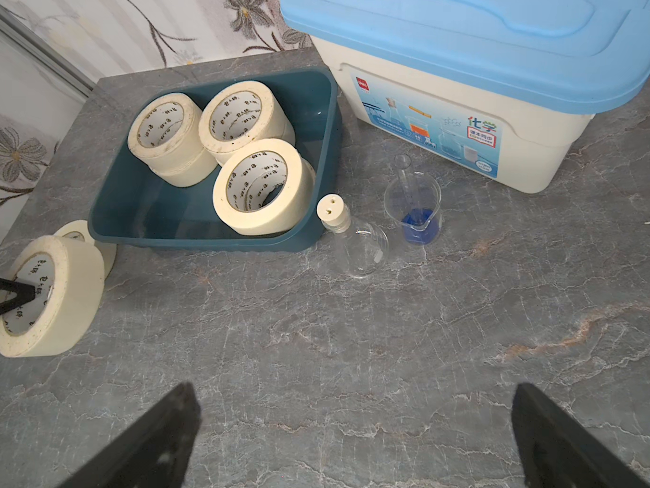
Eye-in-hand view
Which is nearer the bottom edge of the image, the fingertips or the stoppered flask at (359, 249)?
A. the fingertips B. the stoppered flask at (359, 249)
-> A
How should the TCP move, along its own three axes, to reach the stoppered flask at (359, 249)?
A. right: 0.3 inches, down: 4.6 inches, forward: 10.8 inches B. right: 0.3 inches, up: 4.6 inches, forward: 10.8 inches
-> A
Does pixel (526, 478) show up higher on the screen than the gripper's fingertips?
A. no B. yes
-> A
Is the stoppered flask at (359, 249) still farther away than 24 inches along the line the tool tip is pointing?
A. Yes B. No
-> B
